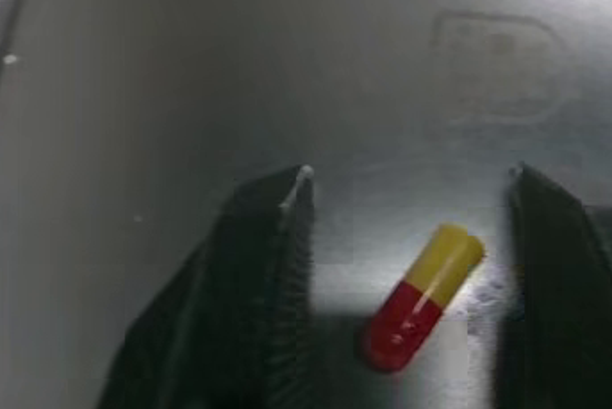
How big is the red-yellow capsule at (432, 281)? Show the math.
True size ~ 2.2 cm
Edges: (373, 364), (468, 232)
Size in the image = sqrt((468 - 373)**2 + (364 - 232)**2) = 163 px
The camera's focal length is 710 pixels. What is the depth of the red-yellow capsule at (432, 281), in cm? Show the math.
Depth = focal length * true size / size in the image = 710 * 2.2 / 163 = 9.6 cm
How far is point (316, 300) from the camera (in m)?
0.097
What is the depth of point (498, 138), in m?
0.105
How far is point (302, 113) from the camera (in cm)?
10.8
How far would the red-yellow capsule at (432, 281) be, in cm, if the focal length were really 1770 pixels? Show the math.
Depth = focal length * true size / size in the image = 1770 * 2.2 / 163 = 23.9 cm
